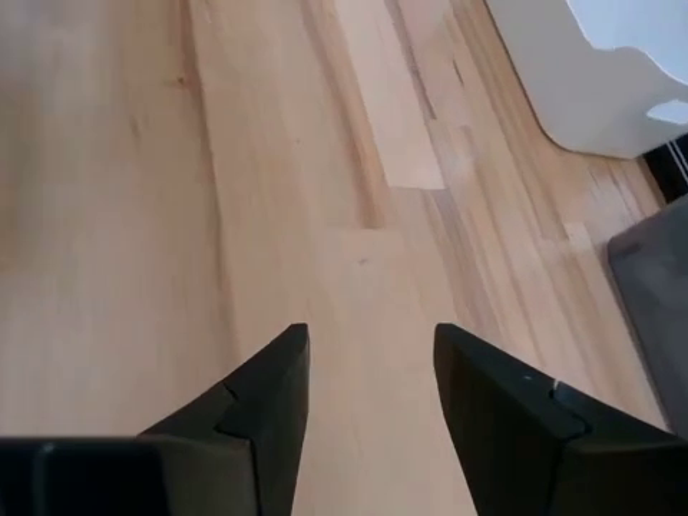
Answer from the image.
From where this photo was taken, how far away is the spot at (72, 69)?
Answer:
About 7.5 inches
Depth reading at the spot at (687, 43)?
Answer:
About 14.8 inches
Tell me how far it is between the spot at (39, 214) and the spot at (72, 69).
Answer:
About 2.7 inches
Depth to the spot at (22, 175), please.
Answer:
About 6.5 inches
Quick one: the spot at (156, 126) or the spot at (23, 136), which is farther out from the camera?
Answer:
The spot at (156, 126)
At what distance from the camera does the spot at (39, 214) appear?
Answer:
About 6.4 inches
